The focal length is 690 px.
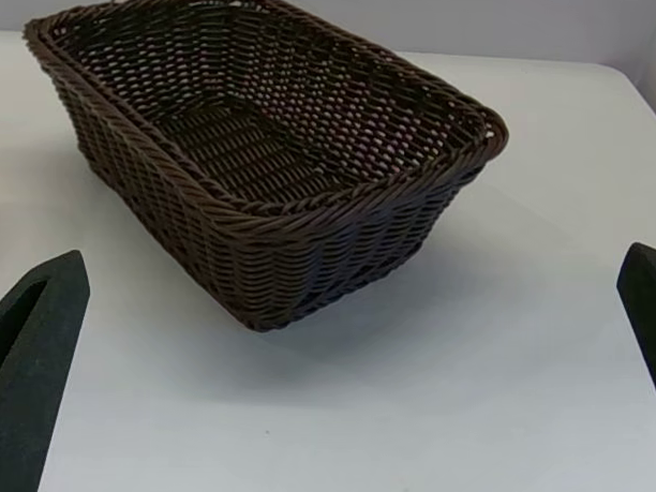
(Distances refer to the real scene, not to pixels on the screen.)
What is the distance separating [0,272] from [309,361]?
0.205 m

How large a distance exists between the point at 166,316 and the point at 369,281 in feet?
0.410

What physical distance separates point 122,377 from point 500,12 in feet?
1.756

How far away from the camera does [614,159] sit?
58.3 centimetres

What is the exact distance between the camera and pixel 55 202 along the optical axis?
0.489 m

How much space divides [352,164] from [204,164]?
0.109 metres

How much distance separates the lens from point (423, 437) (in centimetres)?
34.3

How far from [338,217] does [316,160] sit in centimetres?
19.3

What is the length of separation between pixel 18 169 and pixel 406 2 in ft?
1.320

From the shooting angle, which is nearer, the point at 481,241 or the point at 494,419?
the point at 494,419

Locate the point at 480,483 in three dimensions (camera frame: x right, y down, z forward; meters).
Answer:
(0.072, 0.113, 0.324)

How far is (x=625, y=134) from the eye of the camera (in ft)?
2.031

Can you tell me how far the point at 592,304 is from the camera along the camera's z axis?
1.425 ft

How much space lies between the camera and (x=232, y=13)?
54.3cm

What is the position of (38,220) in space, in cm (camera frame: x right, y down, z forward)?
(-20.0, -1.8, 46.9)

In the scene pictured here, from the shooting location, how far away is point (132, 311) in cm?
40.2

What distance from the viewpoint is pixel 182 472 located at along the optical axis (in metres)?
0.317

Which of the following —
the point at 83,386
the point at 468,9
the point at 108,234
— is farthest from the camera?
the point at 468,9

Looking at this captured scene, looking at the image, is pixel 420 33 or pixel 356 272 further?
pixel 420 33

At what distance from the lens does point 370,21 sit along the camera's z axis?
2.336ft

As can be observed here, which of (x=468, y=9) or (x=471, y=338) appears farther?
(x=468, y=9)

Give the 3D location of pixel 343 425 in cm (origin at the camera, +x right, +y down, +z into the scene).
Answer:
(0.7, 9.1, 34.6)

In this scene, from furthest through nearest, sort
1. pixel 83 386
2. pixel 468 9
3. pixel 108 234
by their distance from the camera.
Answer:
pixel 468 9, pixel 108 234, pixel 83 386
